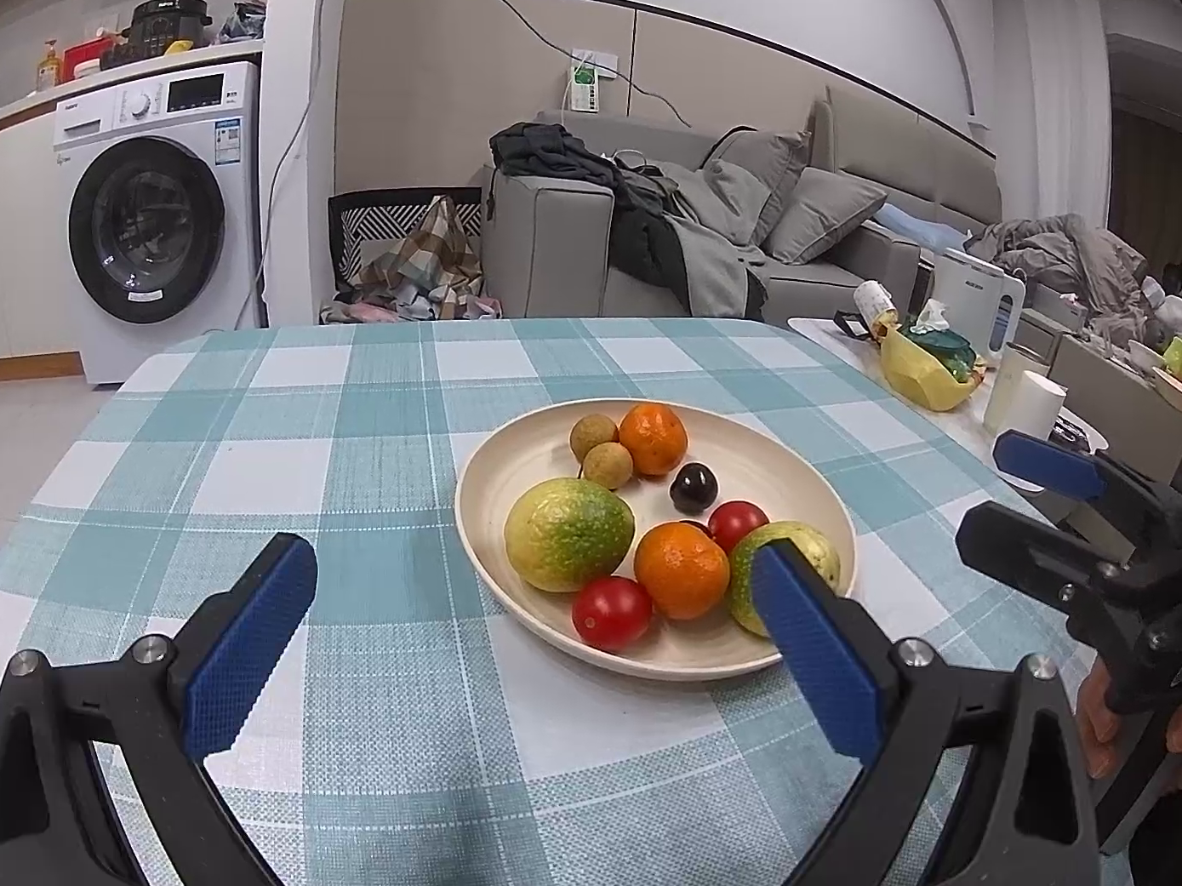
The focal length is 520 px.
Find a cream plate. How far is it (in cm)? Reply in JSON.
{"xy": [548, 441], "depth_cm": 30.4}
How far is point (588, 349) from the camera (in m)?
0.469
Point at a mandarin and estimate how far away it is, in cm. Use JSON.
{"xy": [682, 570], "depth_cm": 17.8}
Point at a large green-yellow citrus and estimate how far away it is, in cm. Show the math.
Location: (569, 534)
Edge pixels: (509, 563), (625, 502)
Size in the image = √((625 - 509)² + (563 - 502)²) = 131 px
Real size ≈ 5.2 cm
Distance from the camera = focal length × real size / size in the image = 520 × 5.2 / 131 = 20.6 cm
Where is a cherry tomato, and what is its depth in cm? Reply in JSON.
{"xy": [612, 613], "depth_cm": 17.4}
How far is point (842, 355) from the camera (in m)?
0.778
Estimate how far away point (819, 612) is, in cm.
7.8
